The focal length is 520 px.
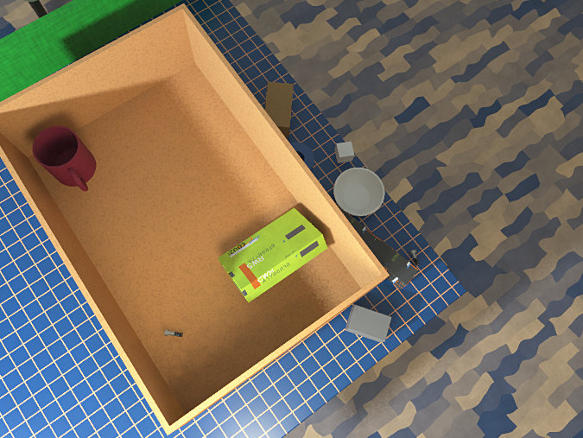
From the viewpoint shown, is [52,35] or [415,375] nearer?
[52,35]

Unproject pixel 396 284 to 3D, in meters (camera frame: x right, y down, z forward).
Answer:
(0.196, 0.122, 0.959)

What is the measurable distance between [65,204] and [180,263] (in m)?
0.252

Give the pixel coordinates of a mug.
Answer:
(60, 152)

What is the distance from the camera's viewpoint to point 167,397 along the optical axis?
836 millimetres

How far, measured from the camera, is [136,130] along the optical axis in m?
1.035

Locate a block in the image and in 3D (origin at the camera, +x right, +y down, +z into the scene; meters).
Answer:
(344, 152), at (0.103, -0.130, 1.012)

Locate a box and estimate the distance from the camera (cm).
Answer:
(280,104), 101.6 cm

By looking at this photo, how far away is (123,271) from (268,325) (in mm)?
286

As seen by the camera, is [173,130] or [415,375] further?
[415,375]

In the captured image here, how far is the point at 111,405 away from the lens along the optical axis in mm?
888

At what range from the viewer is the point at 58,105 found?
3.079 feet

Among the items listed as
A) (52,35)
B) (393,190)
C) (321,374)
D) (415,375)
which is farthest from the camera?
(393,190)

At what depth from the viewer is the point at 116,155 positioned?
101.8 centimetres

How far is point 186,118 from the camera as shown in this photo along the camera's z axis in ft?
3.436

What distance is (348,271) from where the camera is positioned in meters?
0.972

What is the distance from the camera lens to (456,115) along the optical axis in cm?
191.4

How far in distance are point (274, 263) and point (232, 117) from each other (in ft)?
1.118

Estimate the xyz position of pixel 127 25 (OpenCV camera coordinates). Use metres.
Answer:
(-0.345, -0.407, 1.089)

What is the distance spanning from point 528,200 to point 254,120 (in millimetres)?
1274
